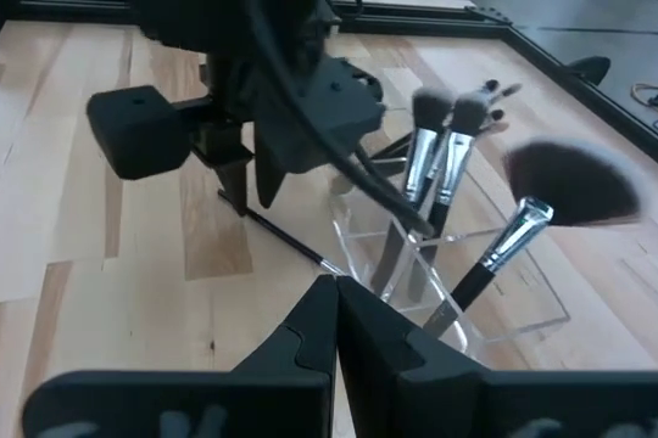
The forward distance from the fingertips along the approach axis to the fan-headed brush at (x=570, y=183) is 9.2cm.
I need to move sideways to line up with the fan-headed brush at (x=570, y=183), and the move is 12.3cm right.
